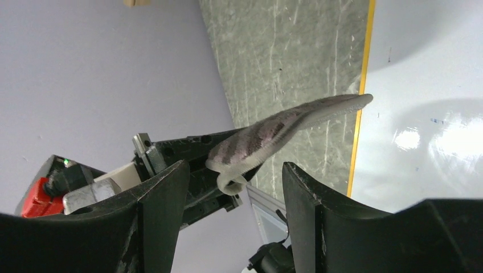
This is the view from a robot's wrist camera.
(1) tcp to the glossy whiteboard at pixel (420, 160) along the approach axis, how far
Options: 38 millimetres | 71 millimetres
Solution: 71 millimetres
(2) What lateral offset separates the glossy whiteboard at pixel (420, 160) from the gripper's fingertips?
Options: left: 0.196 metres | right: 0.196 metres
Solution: right: 0.196 metres
